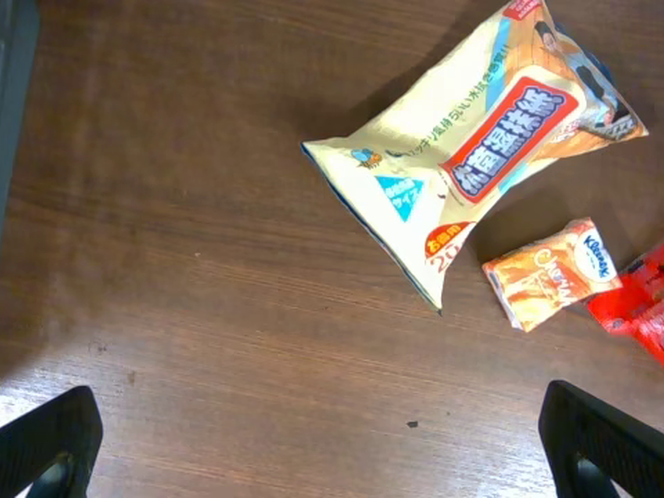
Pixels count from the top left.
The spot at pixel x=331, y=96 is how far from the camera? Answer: Approximately 327mm
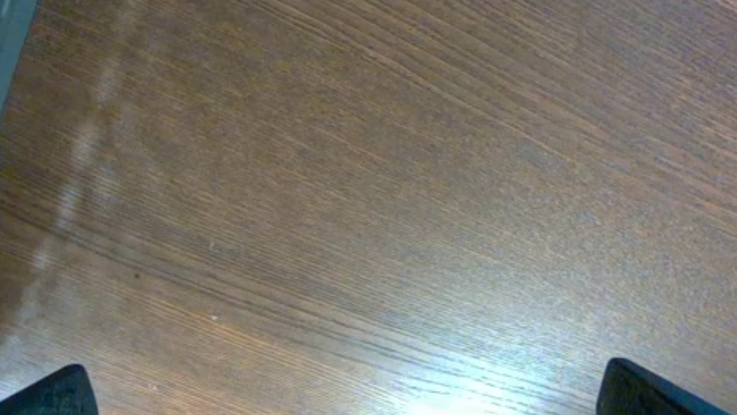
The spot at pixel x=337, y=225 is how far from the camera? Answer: Approximately 298mm
